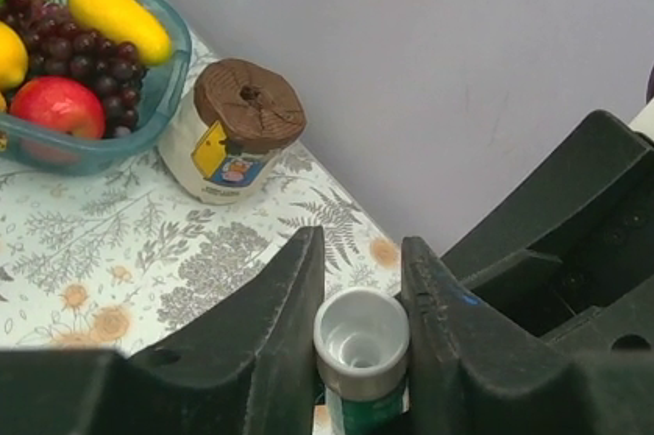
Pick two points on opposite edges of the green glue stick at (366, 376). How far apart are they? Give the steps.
Actual size ≈ 3.0 cm
Edge pixels: (354, 287), (374, 426)
Size in pixels = √((374 - 354)² + (426 - 287)²) = 140 px
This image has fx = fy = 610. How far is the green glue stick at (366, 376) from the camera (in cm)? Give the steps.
Distance from the camera = focal length · actual size / size in pixels = 610 · 3.0 / 140 = 13.1 cm
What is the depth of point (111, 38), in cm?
61.5
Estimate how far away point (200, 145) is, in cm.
59.3
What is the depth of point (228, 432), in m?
0.05
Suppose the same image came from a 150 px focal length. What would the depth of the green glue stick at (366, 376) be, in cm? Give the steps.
Distance from the camera = focal length · actual size / size in pixels = 150 · 3.0 / 140 = 3.2 cm
